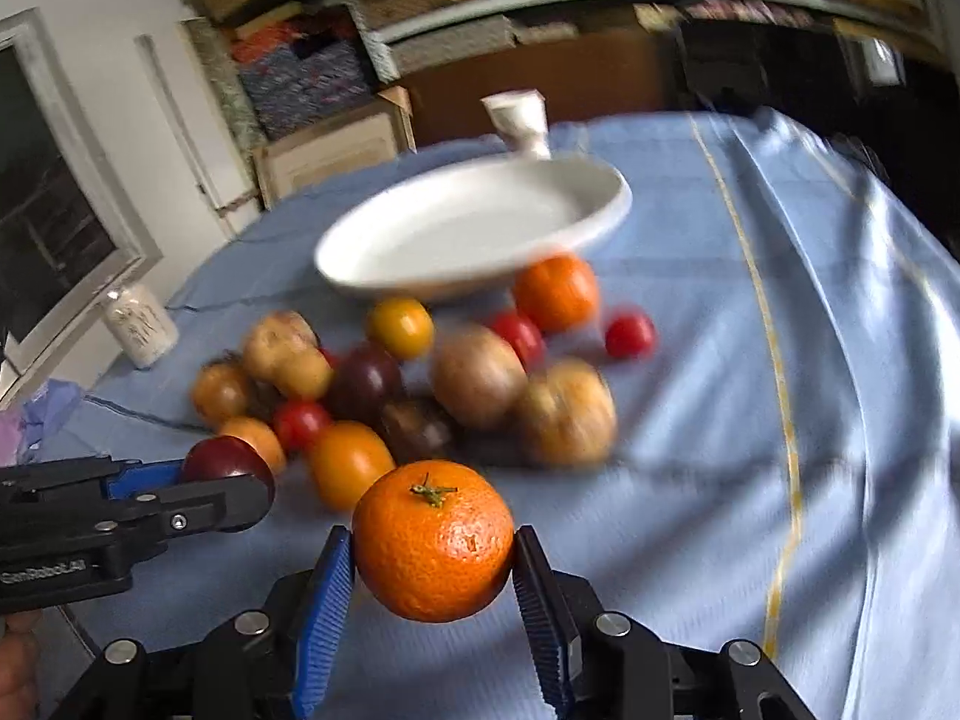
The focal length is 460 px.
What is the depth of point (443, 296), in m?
0.28
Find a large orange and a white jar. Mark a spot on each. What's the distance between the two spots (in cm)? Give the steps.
Large orange: at (433, 531), depth: about 10.2 cm
White jar: at (138, 320), depth: about 39.4 cm
Difference across the image: about 33.6 cm
Depth difference = 39.4 - 10.2 = 29.2 cm
Distance = sqrt(difference across the image^2 + depth difference^2) = sqrt(33.6^2 + 29.2^2) = 44.5 cm
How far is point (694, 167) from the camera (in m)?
0.36
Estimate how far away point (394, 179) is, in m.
0.60
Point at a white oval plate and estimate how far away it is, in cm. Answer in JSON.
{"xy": [454, 231], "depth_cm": 37.7}
